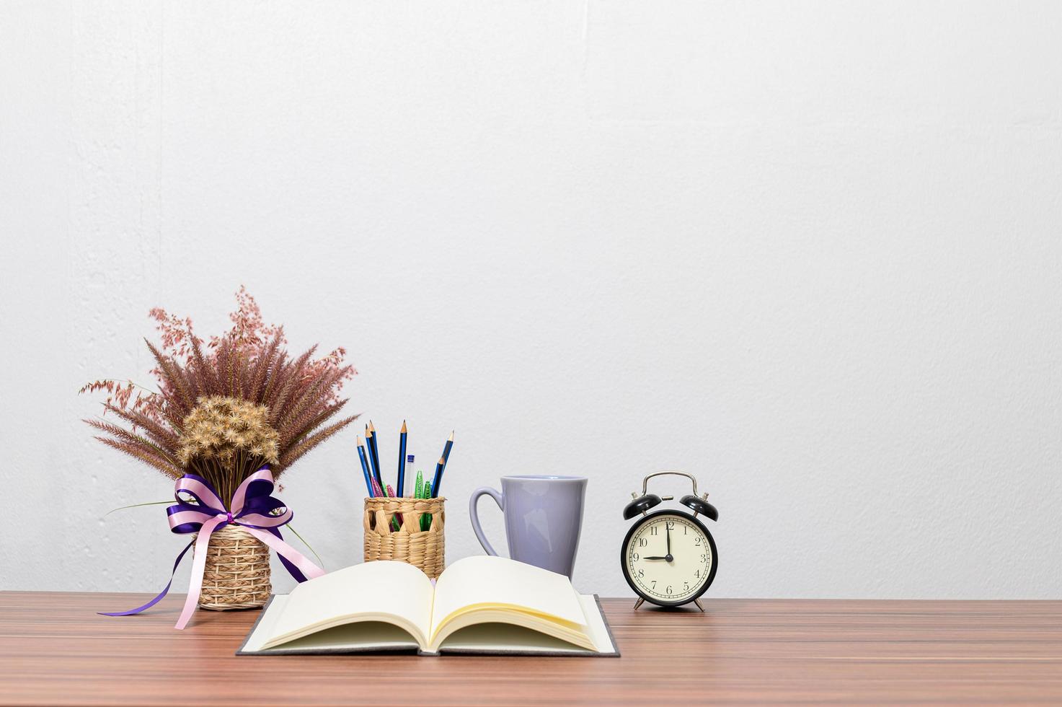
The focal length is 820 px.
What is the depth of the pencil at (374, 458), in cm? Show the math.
Edge pixels: (371, 421), (379, 488)
Real span across the line of sight ≈ 8.0 cm
Apparent span = √((379 − 371)² + (488 − 421)²) = 67 px
Depth = focal length × real span / apparent span = 820 × 8.0 / 67 = 97.9 cm
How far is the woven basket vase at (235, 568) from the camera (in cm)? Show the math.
Edge pixels: (234, 526), (234, 610)
Real span across the line of sight ≈ 9.2 cm
Apparent span = 610 − 526 = 84 px
Depth = focal length × real span / apparent span = 820 × 9.2 / 84 = 89.8 cm
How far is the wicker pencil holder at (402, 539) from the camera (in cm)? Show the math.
Edge pixels: (363, 538), (444, 538)
Real span across the line of sight ≈ 9.4 cm
Apparent span = 444 − 363 = 81 px
Depth = focal length × real span / apparent span = 820 × 9.4 / 81 = 95.2 cm
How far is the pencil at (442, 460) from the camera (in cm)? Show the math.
Edge pixels: (451, 433), (432, 498)
Real span across the line of sight ≈ 8.0 cm
Apparent span = √((451 − 432)² + (498 − 433)²) = 68 px
Depth = focal length × real span / apparent span = 820 × 8.0 / 68 = 96.5 cm
